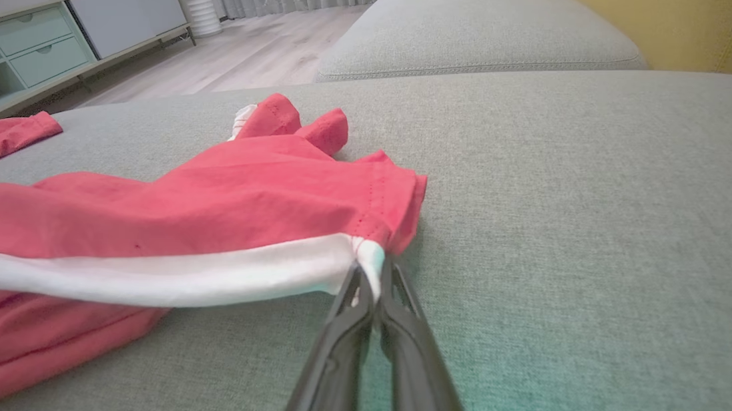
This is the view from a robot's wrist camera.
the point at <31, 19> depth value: 65.9 inches.
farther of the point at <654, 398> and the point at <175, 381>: The point at <175, 381>.
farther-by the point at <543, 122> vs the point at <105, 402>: 4.5 inches.
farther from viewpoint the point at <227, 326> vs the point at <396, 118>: The point at <396, 118>.
